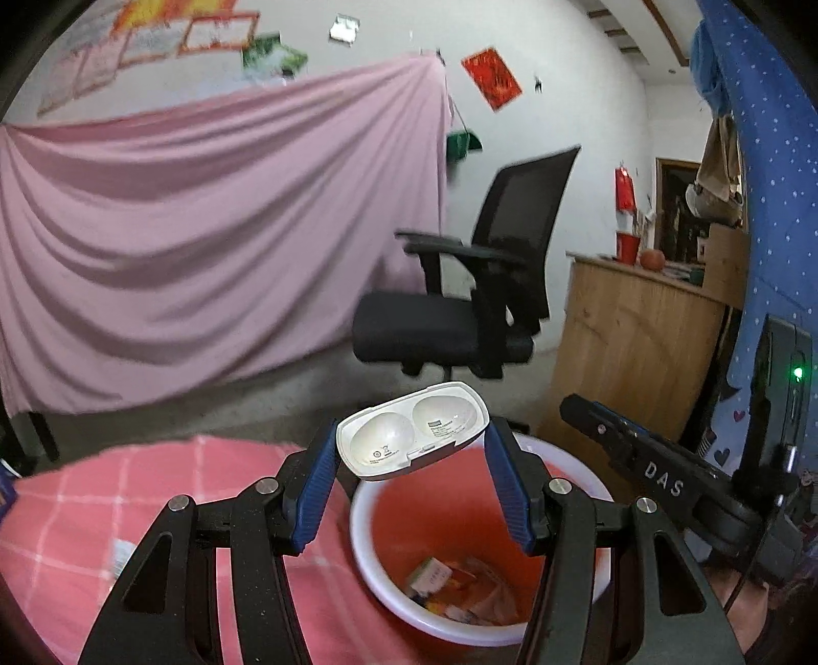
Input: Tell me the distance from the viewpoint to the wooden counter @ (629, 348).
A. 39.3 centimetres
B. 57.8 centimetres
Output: B. 57.8 centimetres
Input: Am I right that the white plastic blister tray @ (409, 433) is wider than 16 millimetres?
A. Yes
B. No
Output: A. Yes
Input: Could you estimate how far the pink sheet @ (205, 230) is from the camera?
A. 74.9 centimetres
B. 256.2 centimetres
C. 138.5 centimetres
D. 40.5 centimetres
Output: A. 74.9 centimetres
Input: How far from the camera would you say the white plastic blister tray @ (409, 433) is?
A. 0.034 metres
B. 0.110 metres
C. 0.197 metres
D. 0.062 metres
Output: B. 0.110 metres
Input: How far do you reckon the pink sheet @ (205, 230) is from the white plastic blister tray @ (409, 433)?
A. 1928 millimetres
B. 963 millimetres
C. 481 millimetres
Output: B. 963 millimetres
